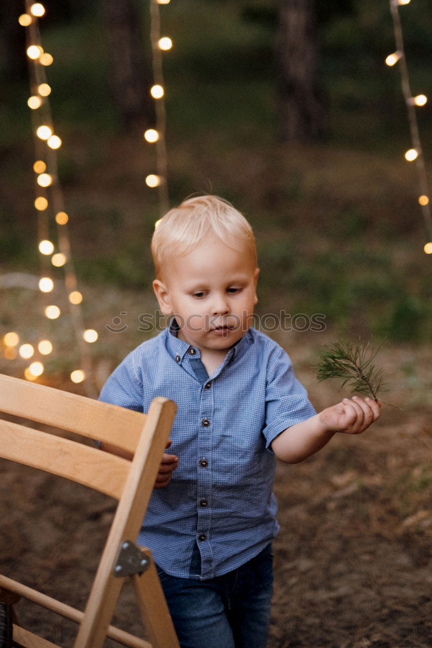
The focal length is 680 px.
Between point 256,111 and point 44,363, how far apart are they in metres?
6.11

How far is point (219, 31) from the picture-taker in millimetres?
11617

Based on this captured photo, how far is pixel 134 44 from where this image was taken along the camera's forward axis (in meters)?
7.48

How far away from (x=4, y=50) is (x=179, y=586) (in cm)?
1021

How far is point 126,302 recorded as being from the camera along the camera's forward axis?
5.19m

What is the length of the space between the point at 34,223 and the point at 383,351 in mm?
4200

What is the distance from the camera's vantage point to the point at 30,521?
2768mm

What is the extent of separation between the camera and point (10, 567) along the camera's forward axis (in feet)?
8.14

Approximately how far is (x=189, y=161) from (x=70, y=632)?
6.26m

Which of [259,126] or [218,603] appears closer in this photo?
[218,603]

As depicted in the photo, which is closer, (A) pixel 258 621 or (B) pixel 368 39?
(A) pixel 258 621

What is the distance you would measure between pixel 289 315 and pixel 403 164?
2.95m

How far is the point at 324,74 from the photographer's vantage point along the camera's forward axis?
945cm

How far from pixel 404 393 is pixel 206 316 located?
8.24 ft

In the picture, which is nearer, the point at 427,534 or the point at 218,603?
the point at 218,603

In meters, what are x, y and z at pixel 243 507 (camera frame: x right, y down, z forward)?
(0.07, 0.44, 1.62)

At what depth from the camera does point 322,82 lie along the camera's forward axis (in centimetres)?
722

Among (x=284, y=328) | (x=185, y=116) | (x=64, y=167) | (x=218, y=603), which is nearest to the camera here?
(x=218, y=603)

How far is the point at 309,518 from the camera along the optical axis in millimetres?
2723

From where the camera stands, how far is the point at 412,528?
8.47 ft

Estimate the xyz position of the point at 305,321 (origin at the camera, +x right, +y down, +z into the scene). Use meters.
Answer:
(0.65, -0.02, 4.95)

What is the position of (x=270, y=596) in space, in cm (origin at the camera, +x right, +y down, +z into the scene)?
(14, 69, 171)

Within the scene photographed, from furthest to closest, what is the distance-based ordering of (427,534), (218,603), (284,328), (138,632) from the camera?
(284,328) → (427,534) → (138,632) → (218,603)
